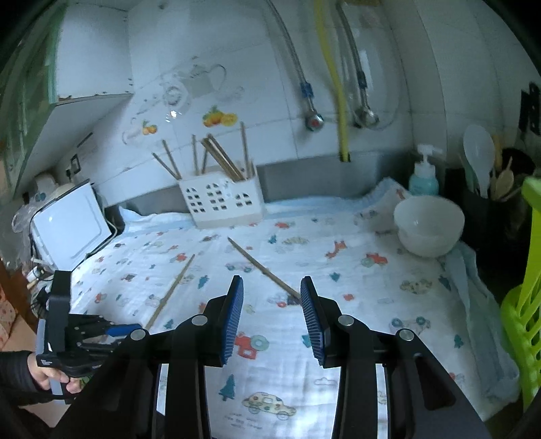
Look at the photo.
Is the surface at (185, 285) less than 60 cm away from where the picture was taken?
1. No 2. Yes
2. Yes
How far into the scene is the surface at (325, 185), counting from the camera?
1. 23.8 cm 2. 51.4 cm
2. 51.4 cm
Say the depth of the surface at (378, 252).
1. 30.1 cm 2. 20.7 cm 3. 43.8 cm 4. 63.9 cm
1. 30.1 cm
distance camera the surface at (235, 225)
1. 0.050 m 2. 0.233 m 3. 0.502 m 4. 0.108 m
3. 0.502 m
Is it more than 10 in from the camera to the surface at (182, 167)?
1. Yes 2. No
1. Yes
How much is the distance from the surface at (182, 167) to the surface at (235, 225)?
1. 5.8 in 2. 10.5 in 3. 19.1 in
2. 10.5 in
